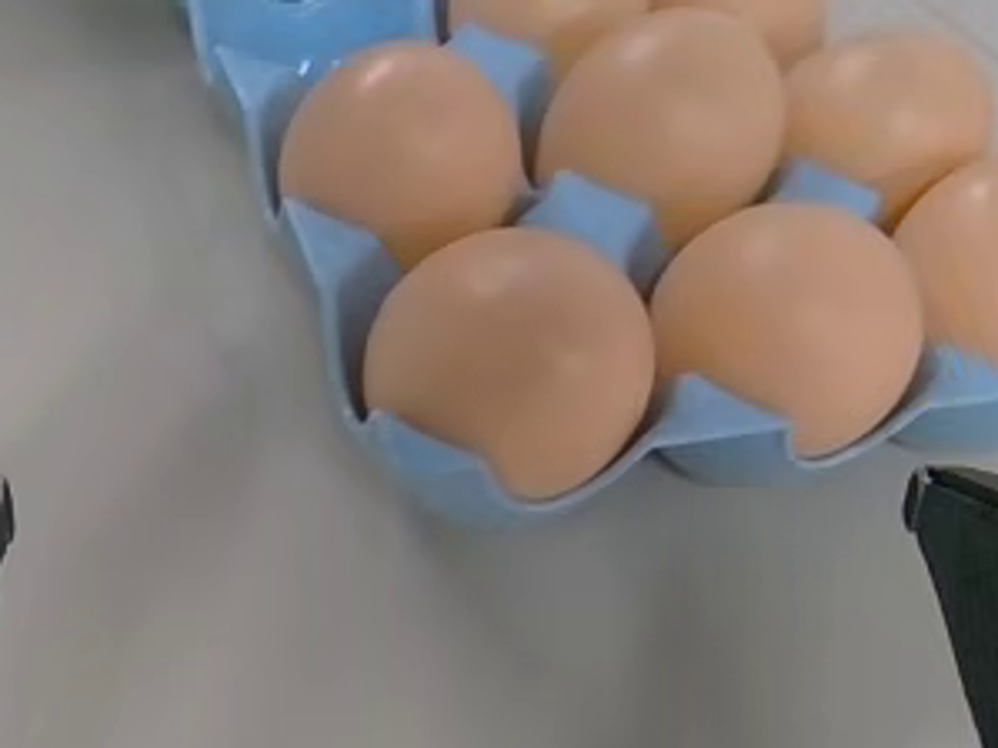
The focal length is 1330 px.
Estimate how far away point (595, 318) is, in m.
0.181
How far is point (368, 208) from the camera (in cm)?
20.8
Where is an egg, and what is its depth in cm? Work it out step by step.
Position in the image: (512, 352)
Endpoints: (401, 281), (638, 424)
Size in pixels = √((638 − 401)² + (424 − 281)²) = 277 px
Physical size ≈ 4.0 cm
Distance from the camera = focal length × physical size / size in pixels = 1330 × 4.0 / 277 = 19.2 cm
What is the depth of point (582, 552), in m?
0.209
